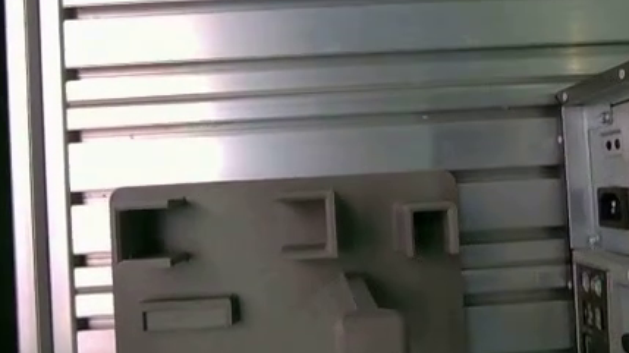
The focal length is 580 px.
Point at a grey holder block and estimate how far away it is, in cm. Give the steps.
Position in the image: (422, 226)
Endpoints: (395, 231), (458, 227)
Size in pixels = sqrt((458 - 395)^2 + (231 - 227)^2) = 63 px
True size ≈ 3.6 cm
Depth = focal length * true size / size in pixels = 580 * 3.6 / 63 = 33.1 cm
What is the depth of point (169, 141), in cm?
36.9
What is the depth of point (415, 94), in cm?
37.5
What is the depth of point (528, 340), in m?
0.373
